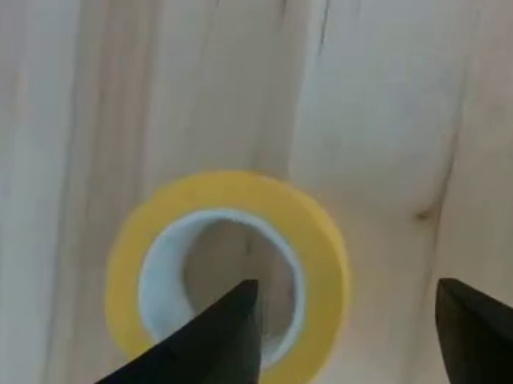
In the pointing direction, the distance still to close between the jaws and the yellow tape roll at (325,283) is 1cm.
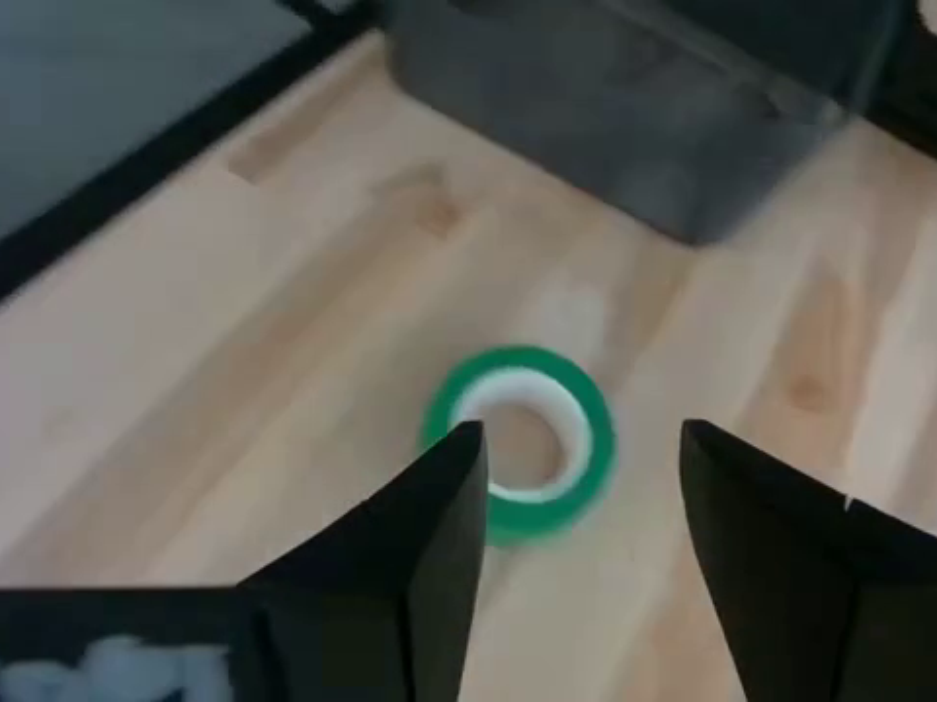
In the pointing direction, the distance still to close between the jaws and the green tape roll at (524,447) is 10cm.
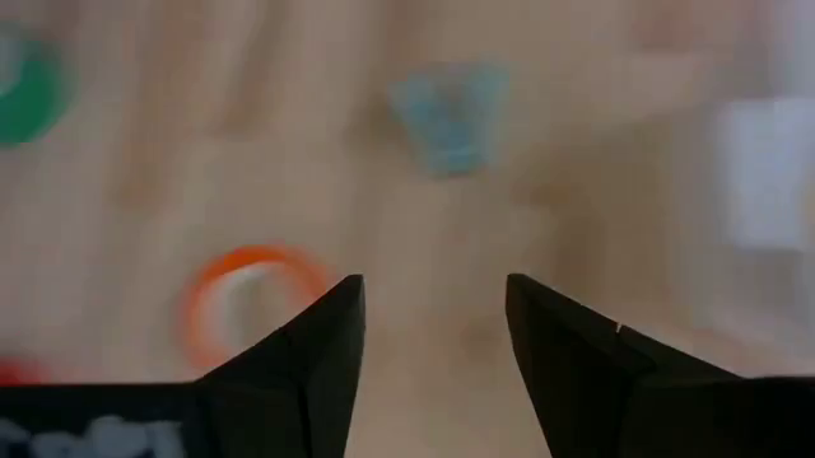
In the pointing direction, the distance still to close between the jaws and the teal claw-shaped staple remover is 12cm.
